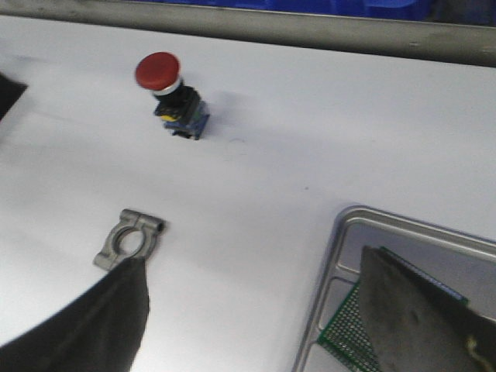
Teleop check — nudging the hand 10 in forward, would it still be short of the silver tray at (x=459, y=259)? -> no
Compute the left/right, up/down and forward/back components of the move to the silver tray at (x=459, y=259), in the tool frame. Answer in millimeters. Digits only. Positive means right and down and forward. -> [137, 69, 122]
